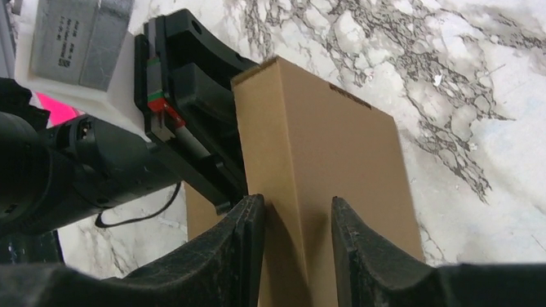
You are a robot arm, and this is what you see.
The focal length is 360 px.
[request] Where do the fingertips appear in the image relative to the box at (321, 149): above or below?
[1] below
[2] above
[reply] 1
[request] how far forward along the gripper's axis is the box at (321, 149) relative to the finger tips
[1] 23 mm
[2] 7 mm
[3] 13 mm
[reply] 1
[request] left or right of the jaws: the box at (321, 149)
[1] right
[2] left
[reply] 1
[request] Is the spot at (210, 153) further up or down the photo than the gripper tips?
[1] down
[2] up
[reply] 2
